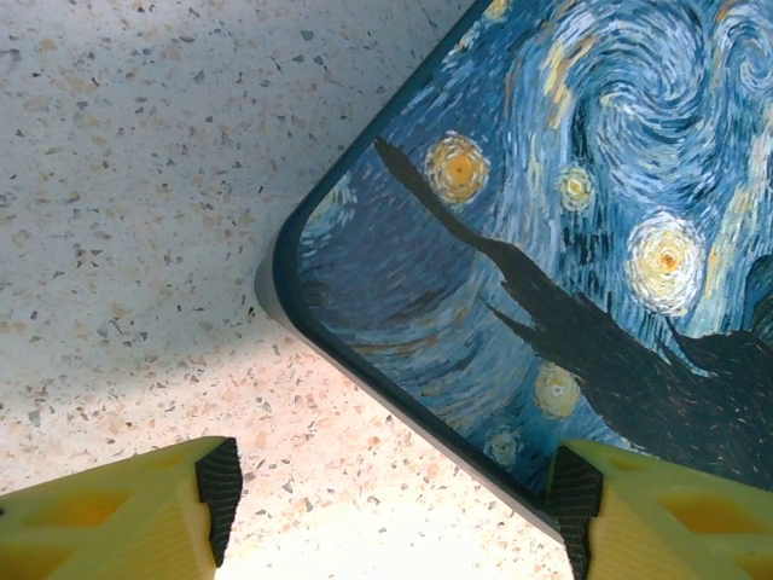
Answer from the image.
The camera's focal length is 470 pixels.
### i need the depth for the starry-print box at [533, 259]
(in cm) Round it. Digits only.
10

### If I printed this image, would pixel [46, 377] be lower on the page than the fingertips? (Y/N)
N

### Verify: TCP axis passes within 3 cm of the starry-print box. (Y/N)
N

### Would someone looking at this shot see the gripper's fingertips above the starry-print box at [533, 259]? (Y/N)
N

